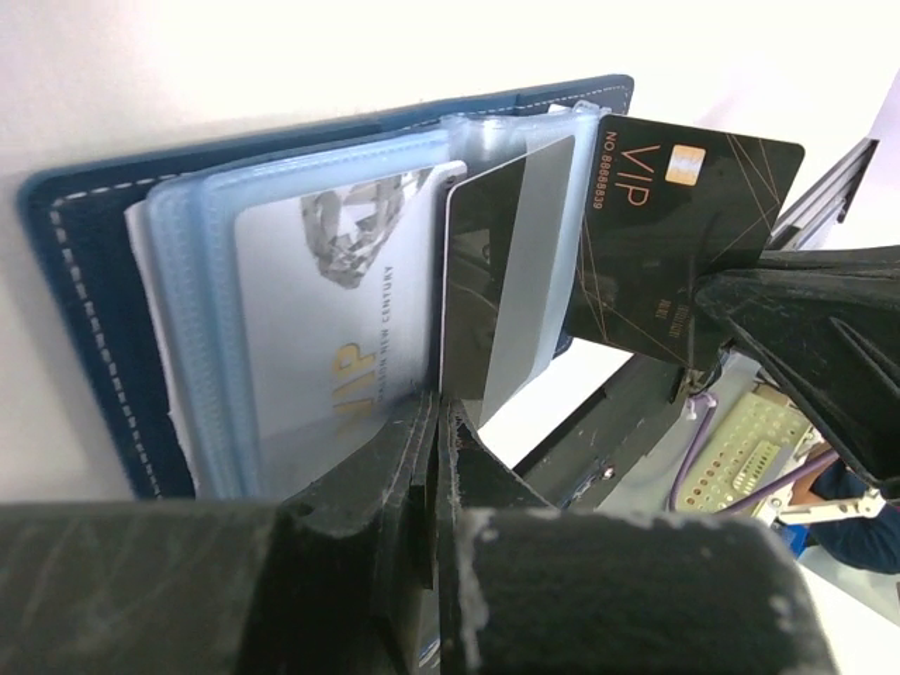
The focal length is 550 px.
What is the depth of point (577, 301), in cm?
19.4
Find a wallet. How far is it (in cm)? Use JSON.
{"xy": [85, 281], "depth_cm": 8.3}
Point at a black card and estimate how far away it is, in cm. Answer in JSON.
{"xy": [675, 225], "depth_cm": 16.4}
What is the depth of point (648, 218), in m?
0.166
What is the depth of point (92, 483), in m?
0.102
